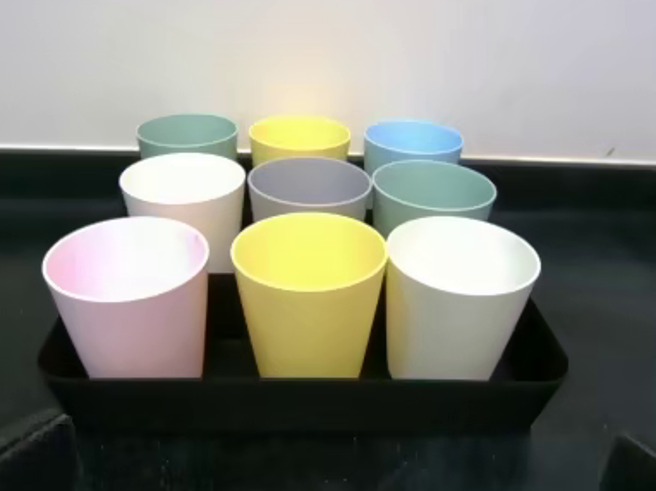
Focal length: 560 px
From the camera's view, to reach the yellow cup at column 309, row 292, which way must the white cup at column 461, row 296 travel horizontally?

Left.

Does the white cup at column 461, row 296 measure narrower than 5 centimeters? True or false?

False.

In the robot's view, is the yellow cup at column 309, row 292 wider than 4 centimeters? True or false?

True.

